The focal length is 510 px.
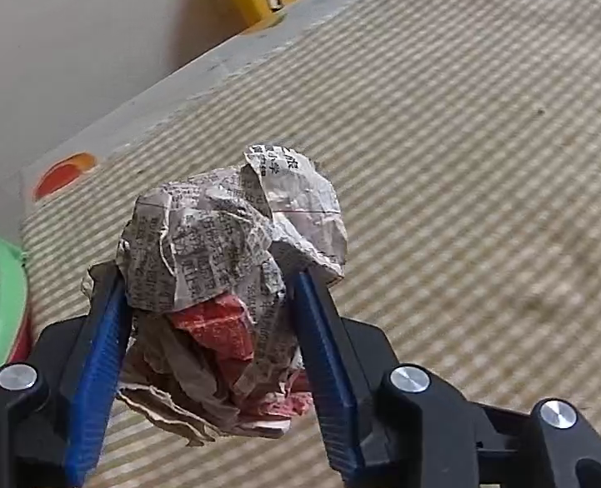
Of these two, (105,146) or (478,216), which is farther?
(105,146)

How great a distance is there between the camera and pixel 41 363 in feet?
0.272

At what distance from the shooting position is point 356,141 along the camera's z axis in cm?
34.9

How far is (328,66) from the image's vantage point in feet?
1.294

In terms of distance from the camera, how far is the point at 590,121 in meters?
0.297

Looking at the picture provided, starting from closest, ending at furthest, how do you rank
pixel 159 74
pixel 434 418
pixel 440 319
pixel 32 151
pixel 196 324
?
pixel 434 418 → pixel 196 324 → pixel 440 319 → pixel 32 151 → pixel 159 74

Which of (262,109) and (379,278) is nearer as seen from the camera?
(379,278)

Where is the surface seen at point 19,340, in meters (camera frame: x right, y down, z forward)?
(-0.194, 0.075, 0.321)

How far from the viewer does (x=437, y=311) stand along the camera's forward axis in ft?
0.894

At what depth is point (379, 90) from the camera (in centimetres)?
36.7

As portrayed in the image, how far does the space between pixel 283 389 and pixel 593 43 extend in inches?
13.95

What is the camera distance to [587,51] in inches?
12.72

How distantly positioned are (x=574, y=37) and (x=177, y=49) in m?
0.573

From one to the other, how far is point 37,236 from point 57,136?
0.287 m

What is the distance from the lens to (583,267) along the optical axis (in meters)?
0.255

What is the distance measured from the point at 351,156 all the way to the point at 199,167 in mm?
117

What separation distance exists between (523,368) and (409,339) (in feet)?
0.210

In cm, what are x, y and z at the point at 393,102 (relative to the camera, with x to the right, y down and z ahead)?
(6.9, -10.0, 35.7)

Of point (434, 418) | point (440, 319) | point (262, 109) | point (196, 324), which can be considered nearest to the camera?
point (434, 418)

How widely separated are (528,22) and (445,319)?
0.249m

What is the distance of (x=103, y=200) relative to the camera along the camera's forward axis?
1.293 feet

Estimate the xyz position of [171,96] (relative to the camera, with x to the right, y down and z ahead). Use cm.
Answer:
(-11.6, -13.3, 43.9)

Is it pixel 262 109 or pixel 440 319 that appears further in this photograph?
pixel 262 109
